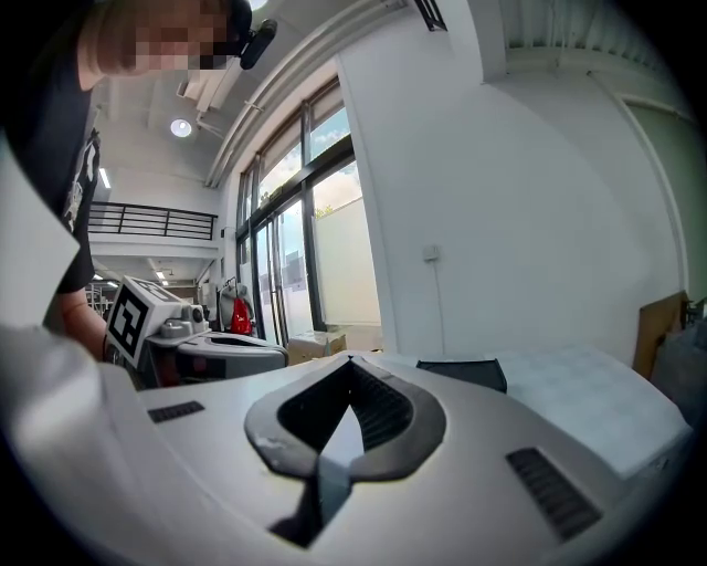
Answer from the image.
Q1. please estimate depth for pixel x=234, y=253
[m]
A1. 3.37 metres.

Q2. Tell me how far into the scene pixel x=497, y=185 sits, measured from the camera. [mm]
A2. About 662 millimetres.

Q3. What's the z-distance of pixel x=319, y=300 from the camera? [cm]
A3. That's 190 centimetres.

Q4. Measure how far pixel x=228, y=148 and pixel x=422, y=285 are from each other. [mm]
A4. roughly 5179 millimetres

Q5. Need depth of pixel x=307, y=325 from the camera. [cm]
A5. Pixel x=307, y=325 sits about 202 centimetres away.

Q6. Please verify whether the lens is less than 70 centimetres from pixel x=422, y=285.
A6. no

